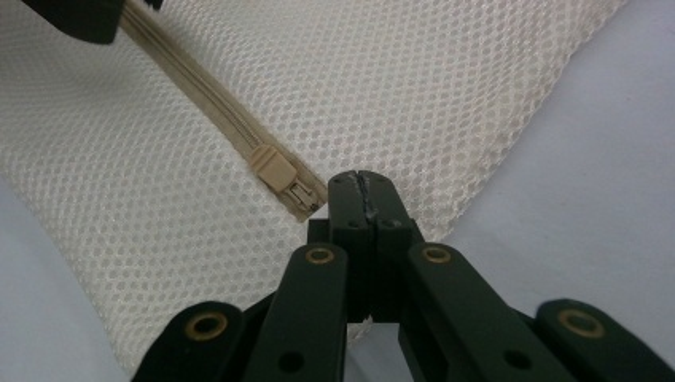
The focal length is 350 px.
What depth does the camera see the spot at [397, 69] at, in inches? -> I'd estimate 4.7 inches.
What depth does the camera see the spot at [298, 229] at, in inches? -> I'd estimate 3.8 inches.
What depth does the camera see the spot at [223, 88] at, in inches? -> I'd estimate 5.5 inches.
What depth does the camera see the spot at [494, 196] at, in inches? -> I'd estimate 4.1 inches.
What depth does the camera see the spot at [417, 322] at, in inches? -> I'd estimate 2.7 inches.
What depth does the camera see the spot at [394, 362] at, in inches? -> I'd estimate 3.7 inches.
